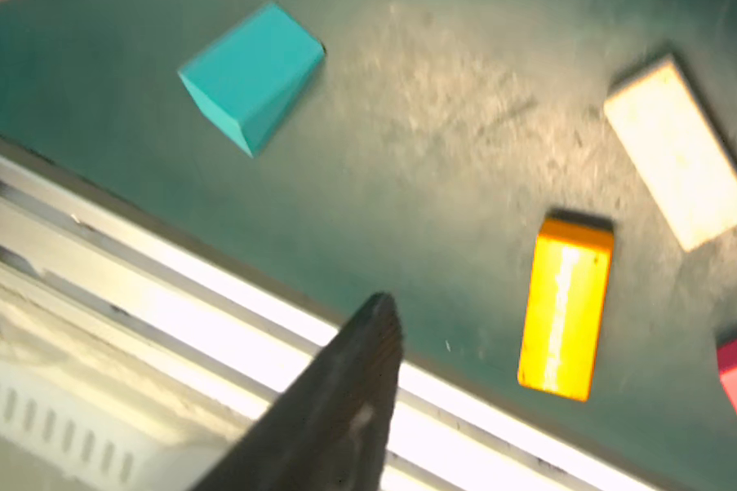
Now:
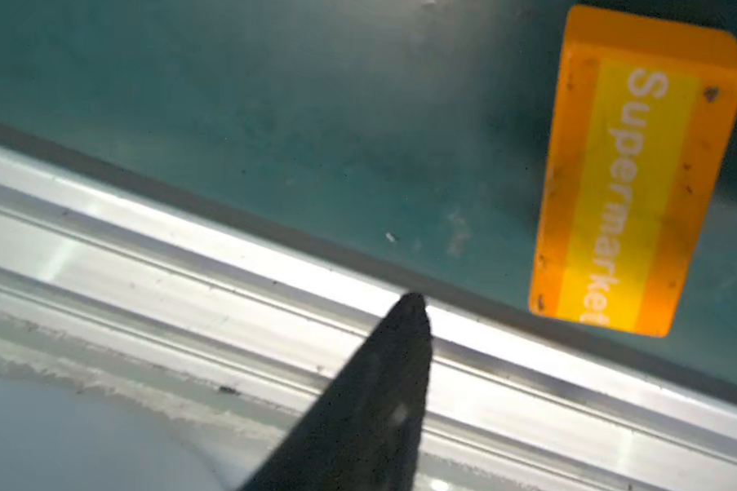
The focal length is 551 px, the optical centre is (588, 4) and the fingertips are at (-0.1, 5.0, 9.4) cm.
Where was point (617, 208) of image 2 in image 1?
[559, 319]
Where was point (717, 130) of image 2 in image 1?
[600, 279]
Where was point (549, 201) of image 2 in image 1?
[529, 313]
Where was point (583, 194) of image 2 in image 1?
[544, 310]
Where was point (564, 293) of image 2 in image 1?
[535, 369]
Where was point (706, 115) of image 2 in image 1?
[595, 271]
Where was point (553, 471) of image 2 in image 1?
out of view
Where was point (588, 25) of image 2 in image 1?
[548, 228]
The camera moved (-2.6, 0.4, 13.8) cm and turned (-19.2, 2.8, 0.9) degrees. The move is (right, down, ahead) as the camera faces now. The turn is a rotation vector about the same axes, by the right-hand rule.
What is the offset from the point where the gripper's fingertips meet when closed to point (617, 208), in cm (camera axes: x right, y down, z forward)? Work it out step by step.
In image 1: (559, 319)
Lens distortion: small, but non-square pixels can throw off triangulation
Depth by eye ≈ 9.5 cm
Right of the camera ≈ 0.5 cm
Down from the camera ≈ 3.3 cm
Offset = (right, down, depth) - fingertips = (0.5, 3.3, 9.5) - (-0.1, 5.0, 9.4) = (0.6, -1.7, 0.1) cm
If I closed now, would that point be between the fingertips? maybe
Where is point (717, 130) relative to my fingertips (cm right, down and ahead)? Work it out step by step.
In image 1: (600, 279)
Lens distortion: small
Without the rotation = (600, 279) rotated by (19.2, -2.8, -0.9) degrees = (575, 75)
Disparity in x = 575 - 717 = -142 px
Pixels from centre = 575 - 588 = -13 px
Depth = (focal length * move right - pixels from centre * move ahead) / disparity = (551 * (-2.6) - (-13) * 13.8) / (-142) = (-1432.6 - (-179.4)) / (-142) = -1253.2 / (-142) = 8.8 cm
Right of the camera = (x - centre x) * depth / focal length = (717 - 588) * 8.8 / 551 = 2.1 cm
Down from the camera = (y - centre y) * depth / focal length = (130 - 4) * 8.8 / 551 = 2.0 cm
Offset = (right, down, depth) - fingertips = (2.1, 2.0, 8.8) - (-0.1, 5.0, 9.4) = (2.2, -3.0, -0.6) cm
If I closed now, would that point be between the fingertips? no
